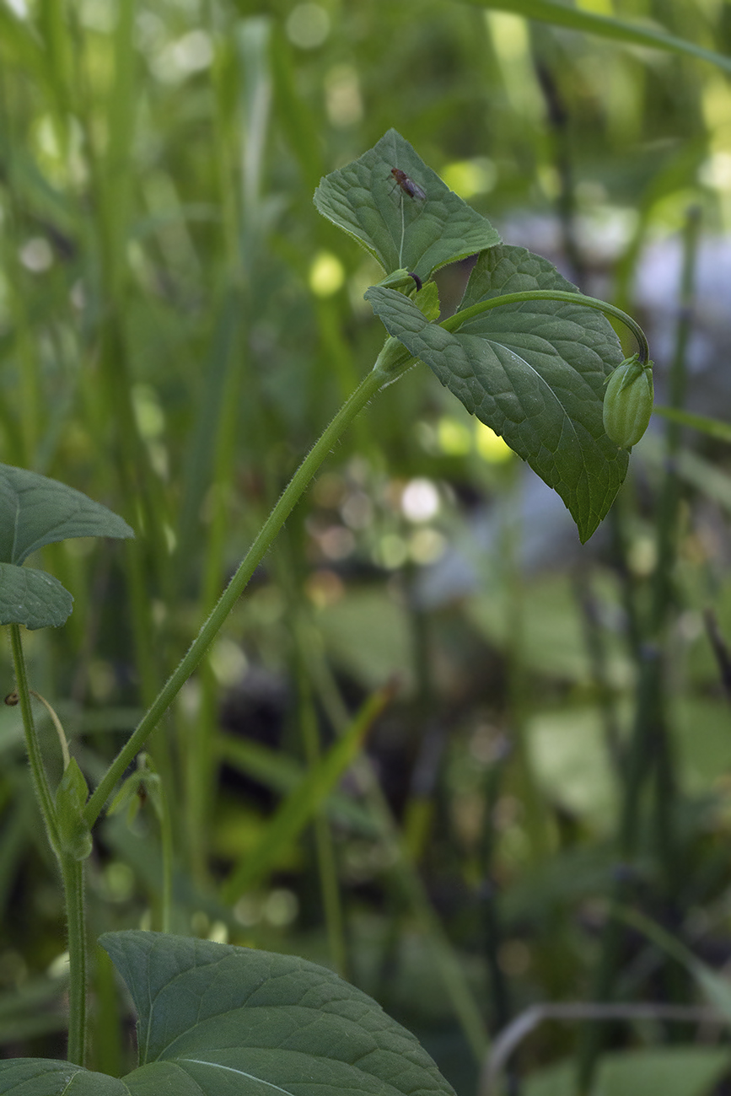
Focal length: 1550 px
**Question:** How far back from the lens is the thin green stalk at (249,566) in centimeters? No need to be exact. Digits only.
**Answer:** 18

**Question:** Tell me how far into the scene the point at (399,179) sits, measured from the camera. I need it in centimeters. No need to be exact. Digits only.
**Answer:** 19

**Question:** The large green leaf at (529,375) is how far from the camera in centimeters? No need to be exact. Digits only.
**Answer:** 18

**Question:** What is the true 3D distance from the thin green stalk at (249,566) to the large green leaf at (529,375) in centimeters? No need to be exact. Digits only.
**Answer:** 4

**Question:** need distance the green seed capsule at (628,401) to the point at (471,373)
I need it in centimeters. No need to be exact. Digits only.
**Answer:** 2

**Question:** What's the z-distance of the green seed capsule at (628,401) from the camera in centimeters? No need to be exact. Digits only.
**Answer:** 18

**Question:** More than 30 cm between the camera and the point at (498,279)? Write 1 for yes and 0 for no.
**Answer:** 0

